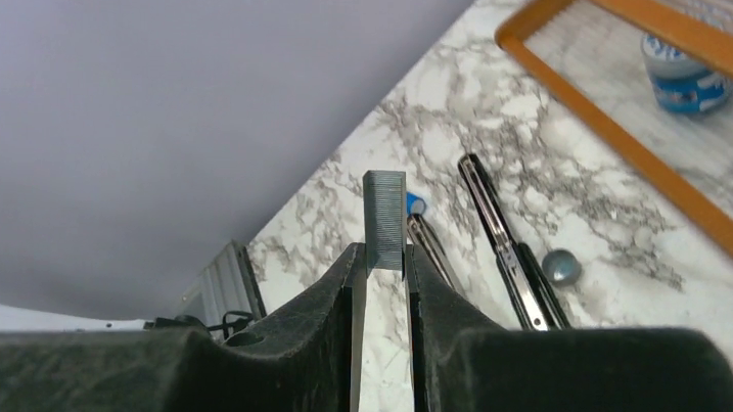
(1) Please say distance from gripper finger tip until the blue jar near column 692, row 88. In centimeters, please.
Solution: ~35.9 cm.
